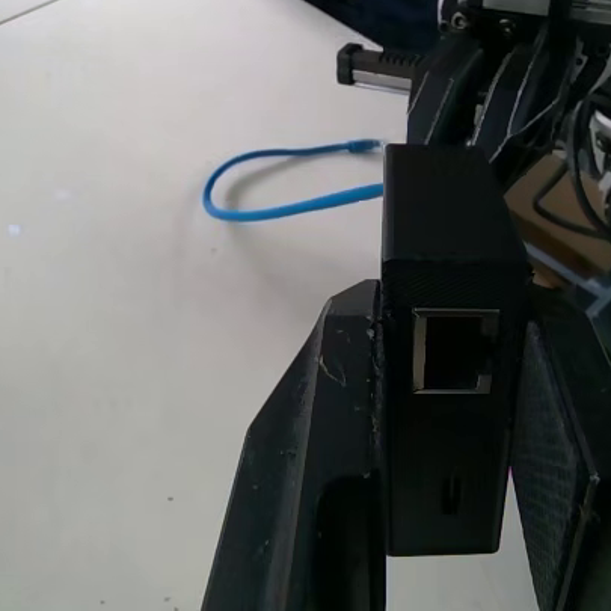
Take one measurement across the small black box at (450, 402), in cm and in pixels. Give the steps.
Actual size ≈ 7.1 cm
Opposite edges: (444, 553), (461, 146)
Size in the image = √((461 − 444)² + (553 − 146)²) = 407 px
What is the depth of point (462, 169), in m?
0.105
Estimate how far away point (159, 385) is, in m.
0.258
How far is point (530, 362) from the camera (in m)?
0.076
